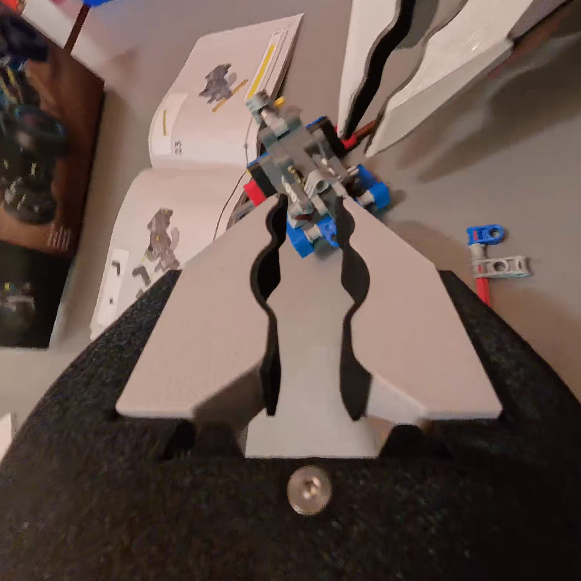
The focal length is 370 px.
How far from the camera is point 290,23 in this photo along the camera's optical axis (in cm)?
25.7

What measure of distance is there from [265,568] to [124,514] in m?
0.02

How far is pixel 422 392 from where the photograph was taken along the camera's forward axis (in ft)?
0.23

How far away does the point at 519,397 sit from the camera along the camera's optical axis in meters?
0.07

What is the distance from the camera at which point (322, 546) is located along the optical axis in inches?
1.96

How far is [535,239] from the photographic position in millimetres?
158

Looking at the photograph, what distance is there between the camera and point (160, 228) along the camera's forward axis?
25.3 centimetres

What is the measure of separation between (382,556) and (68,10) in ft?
2.05

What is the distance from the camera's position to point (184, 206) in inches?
9.72

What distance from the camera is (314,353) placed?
0.20 meters

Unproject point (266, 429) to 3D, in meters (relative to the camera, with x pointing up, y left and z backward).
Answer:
(-0.069, 0.011, -0.202)

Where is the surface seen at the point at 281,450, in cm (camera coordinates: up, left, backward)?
(-7.7, 0.3, -19.6)

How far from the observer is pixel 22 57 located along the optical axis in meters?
0.28

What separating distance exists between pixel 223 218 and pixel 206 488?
0.19 meters

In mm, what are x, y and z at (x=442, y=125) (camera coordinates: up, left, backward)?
(93, -85, -188)
